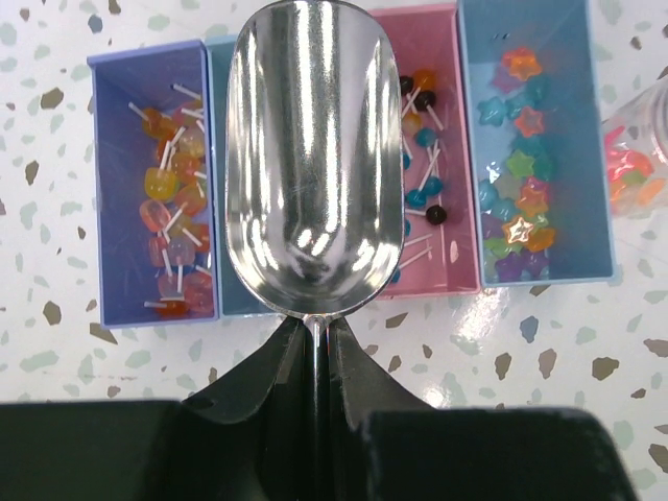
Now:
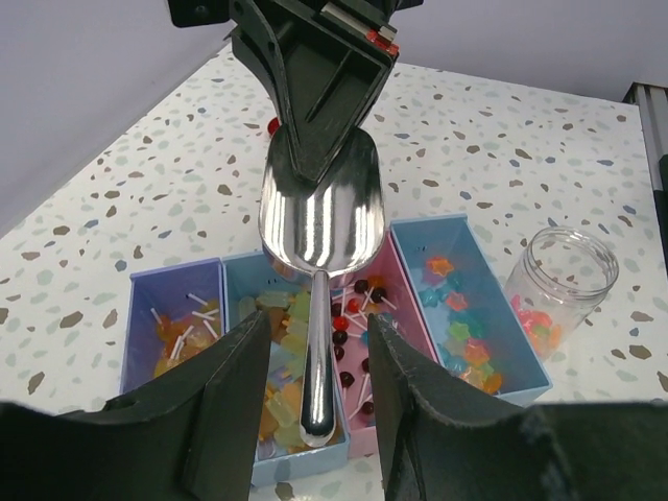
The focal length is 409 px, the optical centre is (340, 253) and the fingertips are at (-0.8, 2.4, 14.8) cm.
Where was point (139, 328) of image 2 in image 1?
[116, 125]
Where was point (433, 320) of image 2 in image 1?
[490, 146]
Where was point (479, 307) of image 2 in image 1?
[559, 134]
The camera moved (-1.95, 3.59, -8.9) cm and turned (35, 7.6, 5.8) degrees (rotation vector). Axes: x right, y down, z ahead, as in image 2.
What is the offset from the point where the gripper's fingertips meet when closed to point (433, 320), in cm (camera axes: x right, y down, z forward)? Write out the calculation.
In image 1: (490, 146)
Lens distortion: small
Corrected for the turn = (490, 146) rotated by (-35, -7.6, -5.8) degrees = (434, 392)
Disparity in y = 392 - 320 = 72 px
Pixels from centre = 392 - 253 = 139 px
Depth = (focal length * move down - pixels from centre * move ahead) / disparity = (409 * 3.59 - 139 * (-8.9)) / 72 = (1468.31 - (-1237.1)) / 72 = 2705.41 / 72 = 37.6 cm
Right of the camera = (x - centre x) * depth / focal length = (433 - 340) * 37.6 / 409 = 8.5 cm
Down from the camera = (y - centre y) * depth / focal length = (320 - 253) * 37.6 / 409 = 6.2 cm
From the fingertips = (right, down, depth) - fingertips = (8.5, 6.2, 37.6) - (-0.8, 2.4, 14.8) = (9.3, 3.8, 22.8) cm
Between the fingers? no
